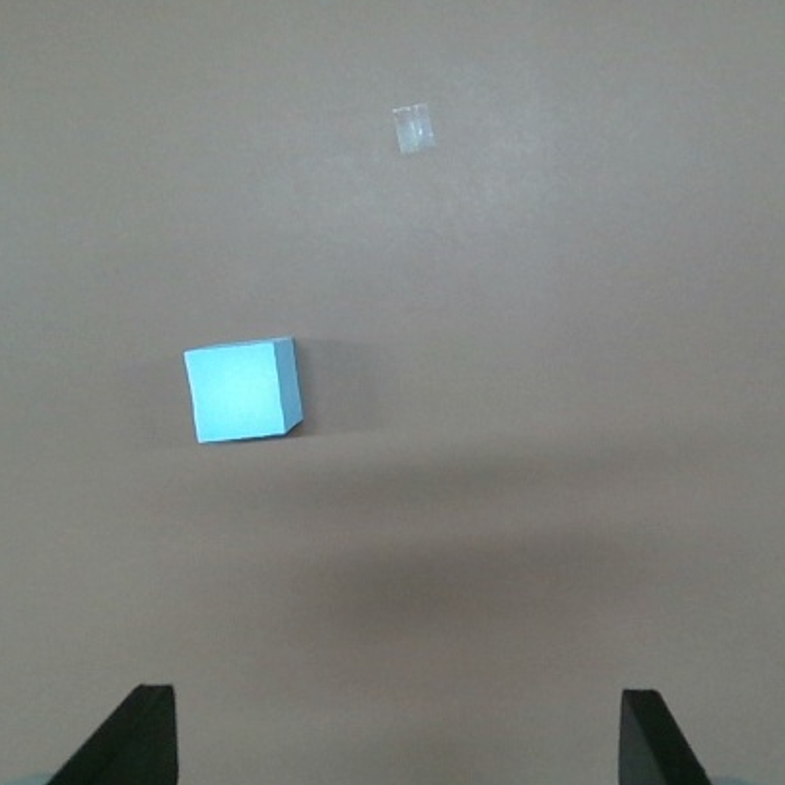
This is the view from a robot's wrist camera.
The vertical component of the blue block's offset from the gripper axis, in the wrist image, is 2 in up.
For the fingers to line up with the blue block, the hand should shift 5 in to the left.
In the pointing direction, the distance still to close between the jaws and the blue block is 13 in.
